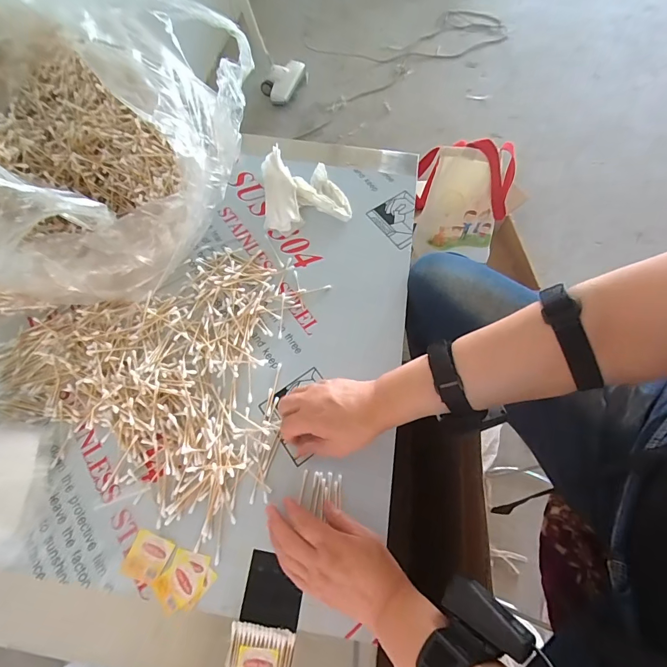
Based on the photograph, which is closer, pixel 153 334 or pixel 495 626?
pixel 495 626

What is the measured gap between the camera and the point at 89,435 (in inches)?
18.85

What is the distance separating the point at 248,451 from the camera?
0.468 meters

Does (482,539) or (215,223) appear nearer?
(482,539)

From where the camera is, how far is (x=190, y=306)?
55.7 centimetres

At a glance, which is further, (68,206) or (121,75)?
(121,75)

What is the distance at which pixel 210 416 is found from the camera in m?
0.481

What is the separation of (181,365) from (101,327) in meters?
0.140

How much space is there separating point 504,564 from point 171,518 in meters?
0.714

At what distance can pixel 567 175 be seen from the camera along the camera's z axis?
1.291 m

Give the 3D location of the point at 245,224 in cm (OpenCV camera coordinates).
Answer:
(-14.3, -17.7, 63.0)

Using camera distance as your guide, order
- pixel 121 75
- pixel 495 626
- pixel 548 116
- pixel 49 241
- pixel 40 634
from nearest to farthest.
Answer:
pixel 495 626, pixel 40 634, pixel 49 241, pixel 121 75, pixel 548 116

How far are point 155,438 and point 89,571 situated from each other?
14.7 centimetres

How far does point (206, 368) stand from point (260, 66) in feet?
4.259

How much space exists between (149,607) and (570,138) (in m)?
1.715

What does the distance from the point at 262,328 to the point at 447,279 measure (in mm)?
265

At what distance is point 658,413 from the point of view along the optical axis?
1.257 feet

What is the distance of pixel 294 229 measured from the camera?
62.2 cm

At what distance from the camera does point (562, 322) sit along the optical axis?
325 millimetres

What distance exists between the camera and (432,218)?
986 millimetres

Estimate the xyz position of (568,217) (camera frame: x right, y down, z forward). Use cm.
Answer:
(72.8, -35.8, 119.7)

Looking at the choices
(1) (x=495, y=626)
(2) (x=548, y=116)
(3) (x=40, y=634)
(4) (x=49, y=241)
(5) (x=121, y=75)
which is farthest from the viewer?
(2) (x=548, y=116)

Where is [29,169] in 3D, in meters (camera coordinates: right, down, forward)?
(-0.404, -0.218, 0.514)
